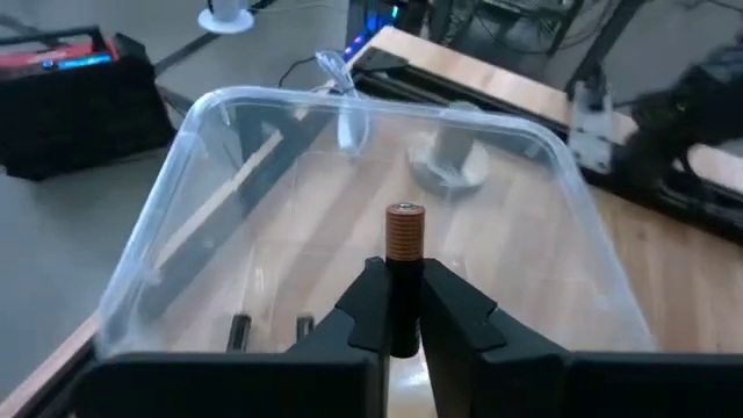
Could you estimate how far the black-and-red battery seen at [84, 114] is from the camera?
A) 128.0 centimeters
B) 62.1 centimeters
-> A
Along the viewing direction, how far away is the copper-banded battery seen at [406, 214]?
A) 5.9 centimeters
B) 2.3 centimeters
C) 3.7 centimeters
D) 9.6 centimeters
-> D
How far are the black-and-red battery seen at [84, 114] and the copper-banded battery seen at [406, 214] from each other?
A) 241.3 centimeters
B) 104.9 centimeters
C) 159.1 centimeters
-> C
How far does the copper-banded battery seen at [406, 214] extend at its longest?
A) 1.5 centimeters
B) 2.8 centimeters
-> A
